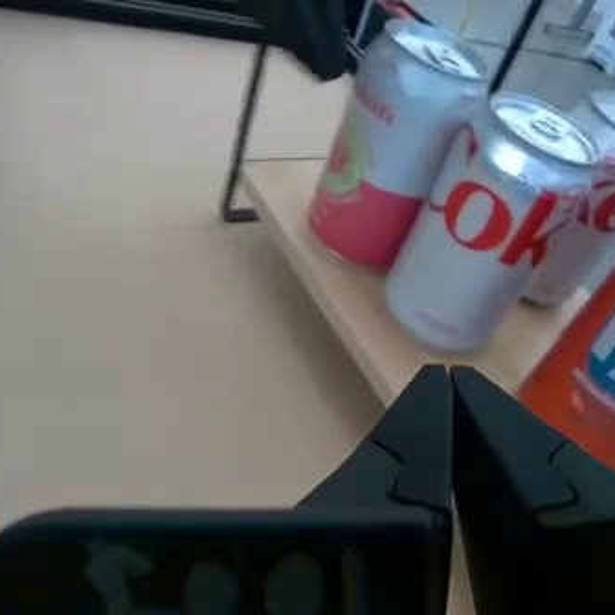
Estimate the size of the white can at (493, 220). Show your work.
Actual size ≈ 12.9 cm
Edges: (431, 346), (551, 106)
Apparent size = √((551 − 431)² + (346 − 106)²) = 268 px
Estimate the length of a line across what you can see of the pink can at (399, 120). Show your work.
Actual size ≈ 13.0 cm
Edges: (328, 246), (449, 34)
Apparent size = √((449 − 328)² + (246 − 34)²) = 244 px
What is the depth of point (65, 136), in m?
0.409
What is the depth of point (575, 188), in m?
0.251
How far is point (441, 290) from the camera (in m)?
0.289
